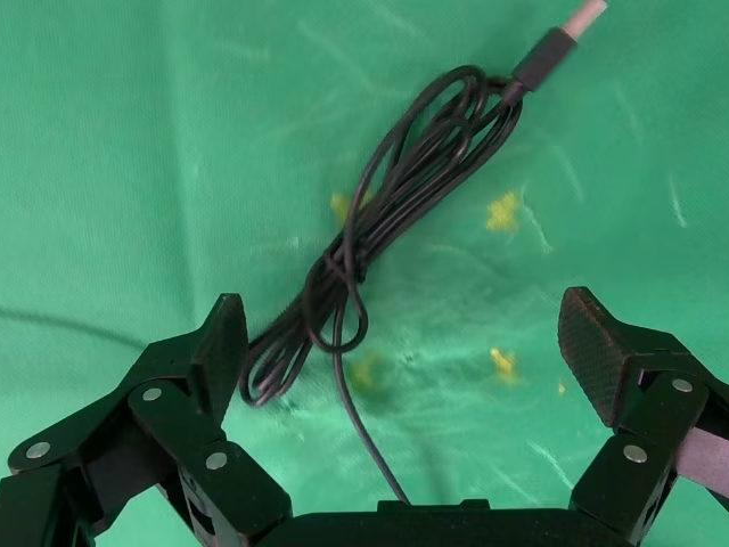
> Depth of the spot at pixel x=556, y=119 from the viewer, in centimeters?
Its depth is about 18.2 cm.
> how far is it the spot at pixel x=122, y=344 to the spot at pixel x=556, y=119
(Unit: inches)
~7.0 in
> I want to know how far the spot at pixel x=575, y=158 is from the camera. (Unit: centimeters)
That's 18.6 cm.
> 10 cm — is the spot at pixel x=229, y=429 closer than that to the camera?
no
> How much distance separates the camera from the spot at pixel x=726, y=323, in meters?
Close to 0.205 m.
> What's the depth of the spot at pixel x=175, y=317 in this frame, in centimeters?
The spot at pixel x=175, y=317 sits about 17.7 cm away.
